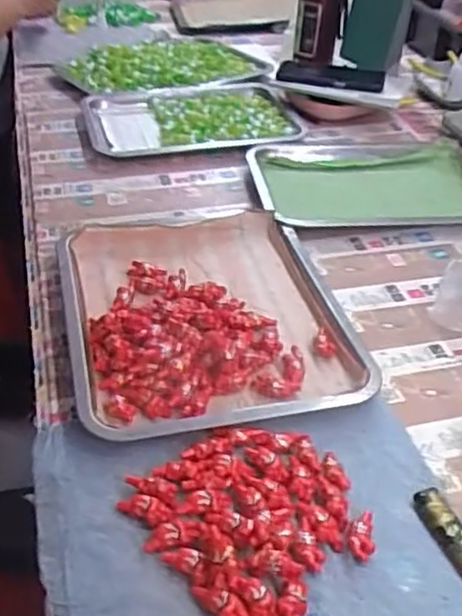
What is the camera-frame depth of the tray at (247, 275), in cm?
64.5
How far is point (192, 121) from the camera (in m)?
0.995
